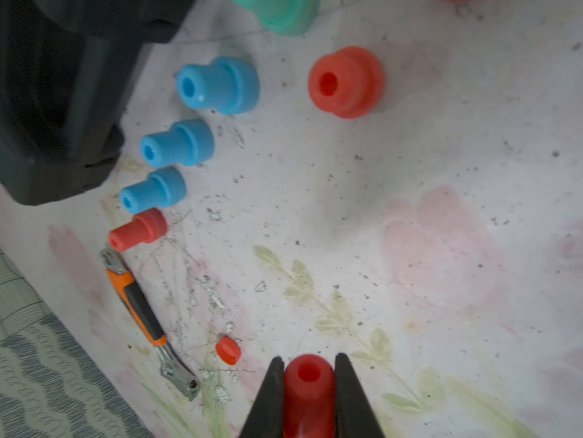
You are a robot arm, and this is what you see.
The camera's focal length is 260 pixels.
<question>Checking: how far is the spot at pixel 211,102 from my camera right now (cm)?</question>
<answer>12.7 centimetres.</answer>
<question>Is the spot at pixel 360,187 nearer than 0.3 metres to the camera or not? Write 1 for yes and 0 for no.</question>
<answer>1</answer>
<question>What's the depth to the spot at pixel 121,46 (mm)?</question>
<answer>135 millimetres, roughly.</answer>
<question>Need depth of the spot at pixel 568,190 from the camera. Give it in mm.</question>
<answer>Close to 98 millimetres.</answer>
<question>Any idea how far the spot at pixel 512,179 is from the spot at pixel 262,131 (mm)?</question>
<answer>Just about 125 millimetres.</answer>
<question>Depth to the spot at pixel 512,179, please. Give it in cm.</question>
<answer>Approximately 10.5 centimetres.</answer>
